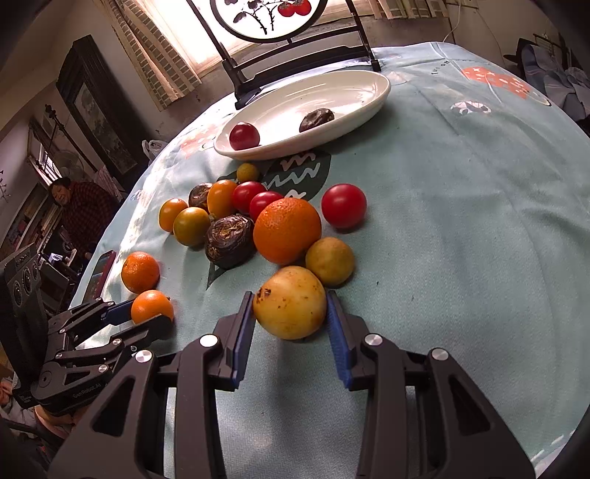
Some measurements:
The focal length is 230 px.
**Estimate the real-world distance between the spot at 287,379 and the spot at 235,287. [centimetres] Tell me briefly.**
The spot at 287,379 and the spot at 235,287 sit about 7.9 cm from each other.

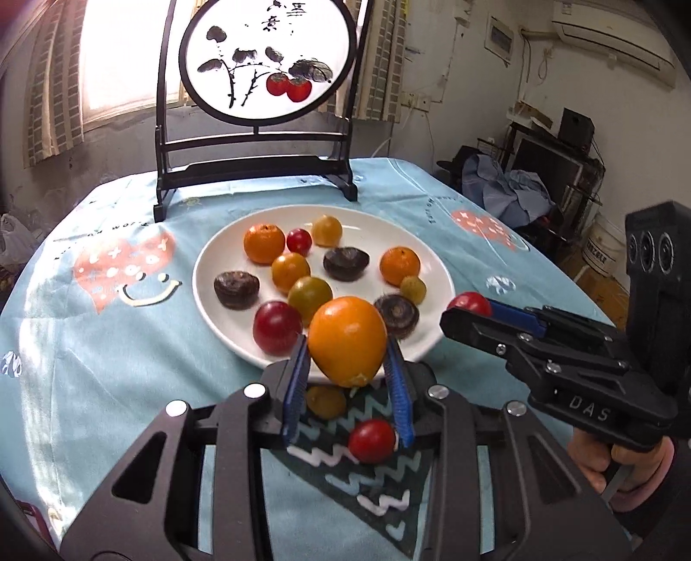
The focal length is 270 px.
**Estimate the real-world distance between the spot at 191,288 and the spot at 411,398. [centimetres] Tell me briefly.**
The spot at 191,288 and the spot at 411,398 sit about 24.5 cm from each other.

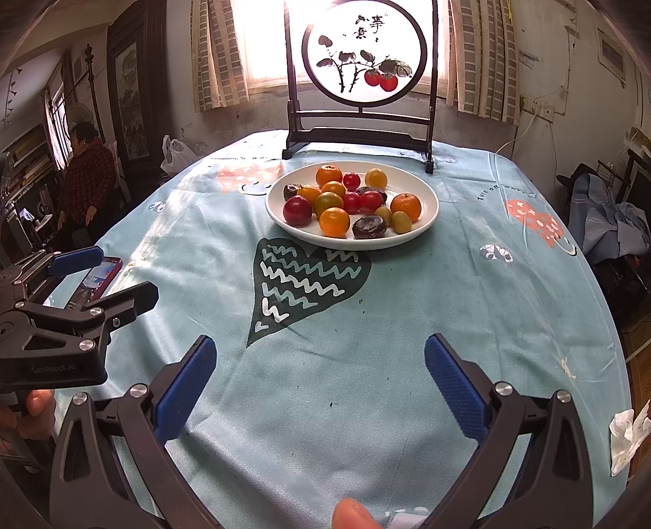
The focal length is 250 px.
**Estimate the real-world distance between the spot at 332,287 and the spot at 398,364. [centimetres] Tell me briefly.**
The spot at 332,287 and the spot at 398,364 sit about 11.0 cm from each other.

